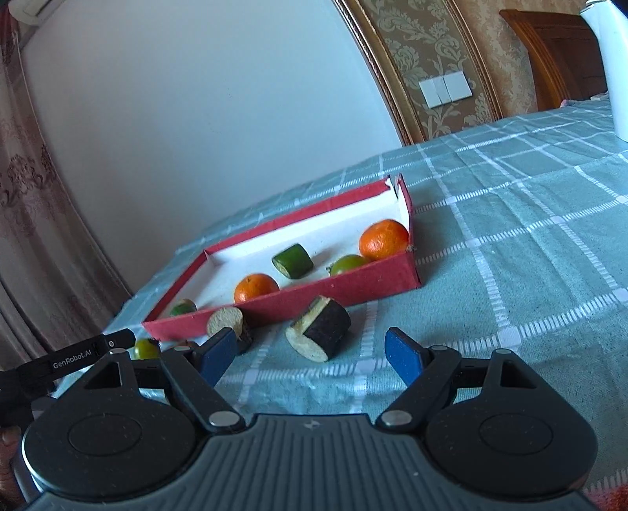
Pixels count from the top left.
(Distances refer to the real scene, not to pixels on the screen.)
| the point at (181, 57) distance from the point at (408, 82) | 30 inches. |
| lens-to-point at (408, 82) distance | 29 inches. |
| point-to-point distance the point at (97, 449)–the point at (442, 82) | 40 inches. |
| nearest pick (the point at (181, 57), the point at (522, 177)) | The point at (522, 177). |
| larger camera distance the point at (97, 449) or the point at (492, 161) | The point at (492, 161). |
